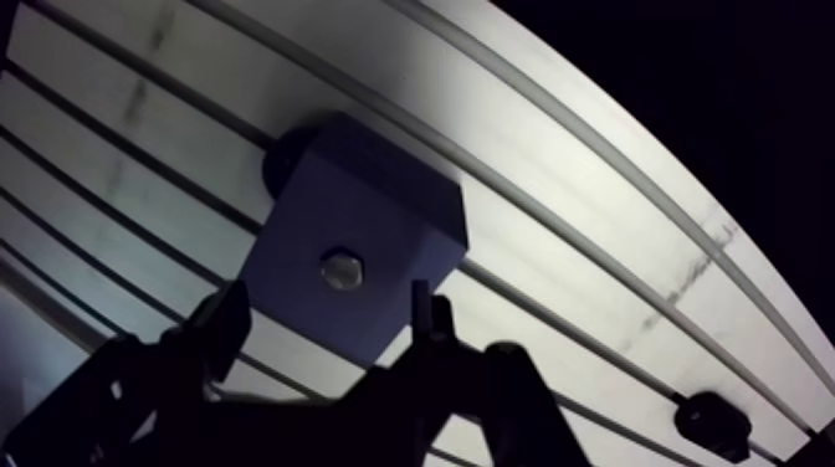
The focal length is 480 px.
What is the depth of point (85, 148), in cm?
24.7
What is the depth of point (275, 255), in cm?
19.3
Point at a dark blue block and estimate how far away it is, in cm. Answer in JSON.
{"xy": [367, 205], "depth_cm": 18.2}
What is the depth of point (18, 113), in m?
0.235
